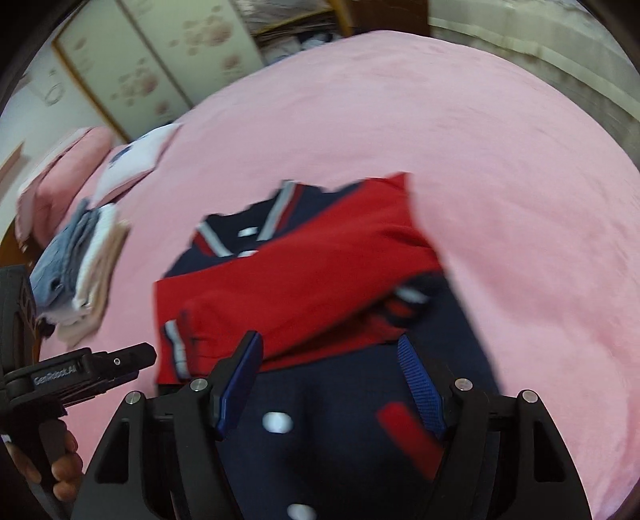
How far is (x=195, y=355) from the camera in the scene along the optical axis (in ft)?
0.518

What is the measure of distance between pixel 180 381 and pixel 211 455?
0.468 feet

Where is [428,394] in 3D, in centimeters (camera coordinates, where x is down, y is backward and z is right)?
(4.3, -7.5, 3.7)

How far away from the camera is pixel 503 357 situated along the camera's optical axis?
0.117 metres

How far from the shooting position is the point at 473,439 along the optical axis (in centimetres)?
4.6

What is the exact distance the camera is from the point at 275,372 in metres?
0.146

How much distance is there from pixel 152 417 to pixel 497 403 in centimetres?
11.4

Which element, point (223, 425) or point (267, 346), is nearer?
point (223, 425)

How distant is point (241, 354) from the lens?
0.301 ft

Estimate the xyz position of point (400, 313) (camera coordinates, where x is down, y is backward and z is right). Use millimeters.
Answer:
(23, -141, 45)

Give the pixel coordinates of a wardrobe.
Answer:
[140,60]

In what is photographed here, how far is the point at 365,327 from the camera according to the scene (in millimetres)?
147

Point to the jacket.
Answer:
(320, 408)

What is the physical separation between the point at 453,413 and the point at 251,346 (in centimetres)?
8.3

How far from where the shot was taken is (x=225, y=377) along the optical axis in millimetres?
76

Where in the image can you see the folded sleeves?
(304, 280)

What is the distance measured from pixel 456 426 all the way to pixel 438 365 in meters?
0.029

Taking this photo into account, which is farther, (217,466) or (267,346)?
(267,346)

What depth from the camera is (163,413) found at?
5.7 centimetres

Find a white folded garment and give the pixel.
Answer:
(97, 252)
